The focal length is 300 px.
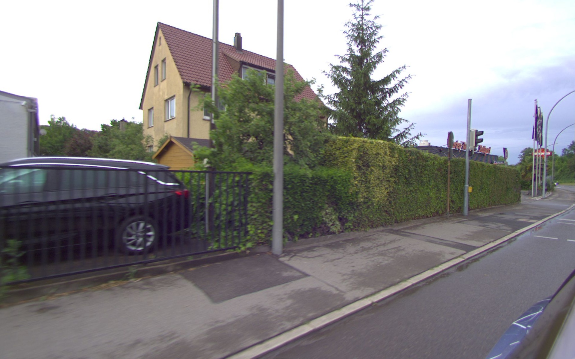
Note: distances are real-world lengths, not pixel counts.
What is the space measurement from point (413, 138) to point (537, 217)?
204 inches

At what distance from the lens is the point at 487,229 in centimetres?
824

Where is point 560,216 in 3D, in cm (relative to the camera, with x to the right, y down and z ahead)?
(1108, 157, 1190)

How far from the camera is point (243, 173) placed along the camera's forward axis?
17.2ft

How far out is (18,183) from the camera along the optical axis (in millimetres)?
3126

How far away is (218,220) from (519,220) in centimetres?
1039

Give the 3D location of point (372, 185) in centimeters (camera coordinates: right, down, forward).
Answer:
(214, 21, 718)

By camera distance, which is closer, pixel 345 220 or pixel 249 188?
pixel 249 188

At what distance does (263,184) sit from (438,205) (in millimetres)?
7229

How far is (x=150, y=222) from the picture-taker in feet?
15.7

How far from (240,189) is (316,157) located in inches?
96.3

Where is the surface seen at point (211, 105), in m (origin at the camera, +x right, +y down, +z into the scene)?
(-1.47, -1.40, 6.08)

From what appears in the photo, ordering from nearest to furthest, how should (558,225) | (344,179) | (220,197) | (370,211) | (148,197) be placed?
(148,197)
(220,197)
(344,179)
(370,211)
(558,225)

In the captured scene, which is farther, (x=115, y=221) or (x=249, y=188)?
(x=249, y=188)

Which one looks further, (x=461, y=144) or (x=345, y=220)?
(x=461, y=144)

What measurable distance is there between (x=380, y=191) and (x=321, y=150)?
2.13m

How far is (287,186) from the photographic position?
5.41 meters

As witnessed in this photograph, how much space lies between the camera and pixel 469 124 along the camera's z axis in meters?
11.0

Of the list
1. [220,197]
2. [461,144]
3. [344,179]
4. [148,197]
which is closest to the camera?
[148,197]

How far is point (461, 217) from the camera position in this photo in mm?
9973

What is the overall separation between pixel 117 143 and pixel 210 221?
32.2ft

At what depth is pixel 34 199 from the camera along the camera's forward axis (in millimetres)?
3941

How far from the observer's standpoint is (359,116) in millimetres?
12907
